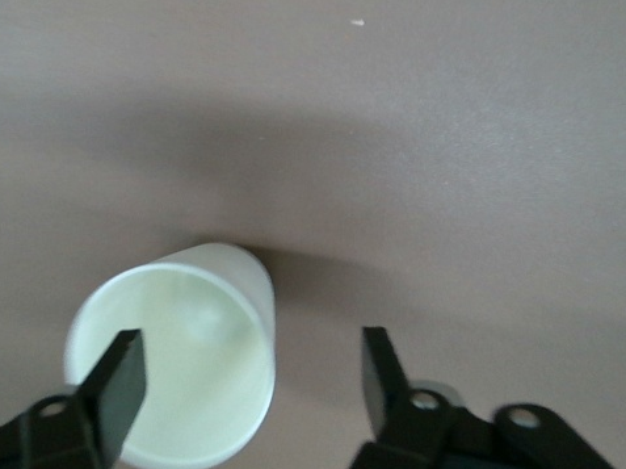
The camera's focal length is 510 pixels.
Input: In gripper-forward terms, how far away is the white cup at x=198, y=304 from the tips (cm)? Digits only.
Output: 8.9
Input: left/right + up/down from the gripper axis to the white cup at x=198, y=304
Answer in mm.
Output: left by 32 and down by 21
